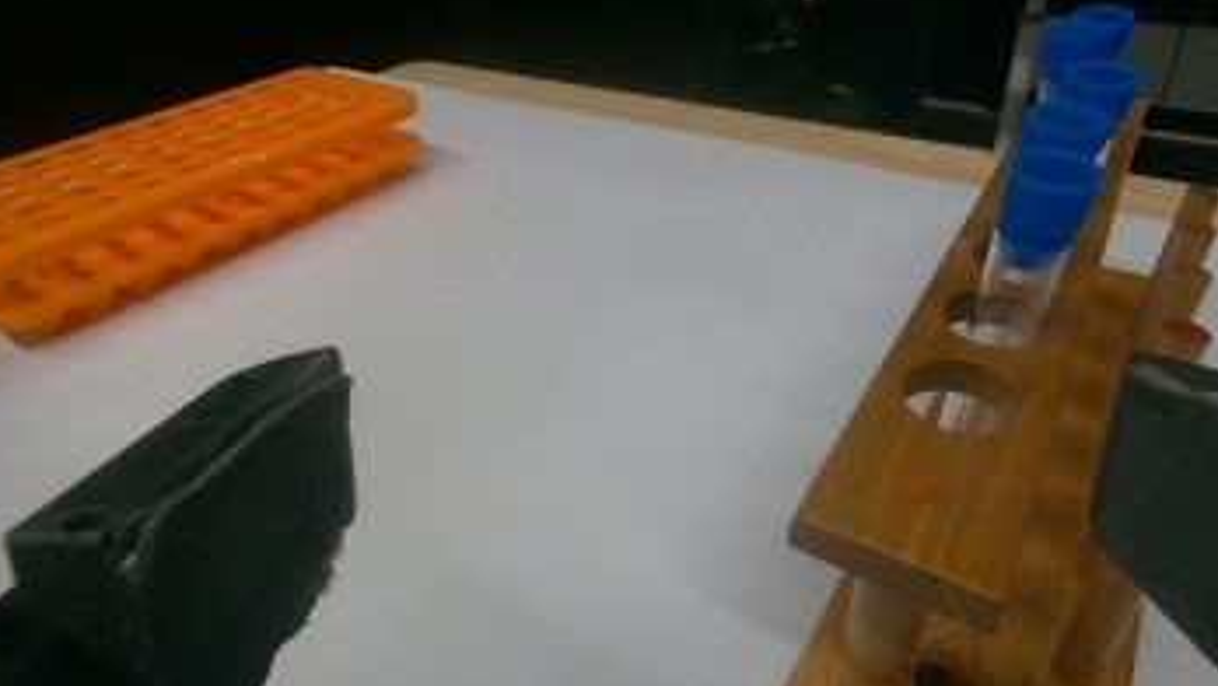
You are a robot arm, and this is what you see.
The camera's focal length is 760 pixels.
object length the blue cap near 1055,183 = 2.4cm
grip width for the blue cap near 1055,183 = 1.4cm
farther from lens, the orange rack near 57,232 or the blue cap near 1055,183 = The orange rack
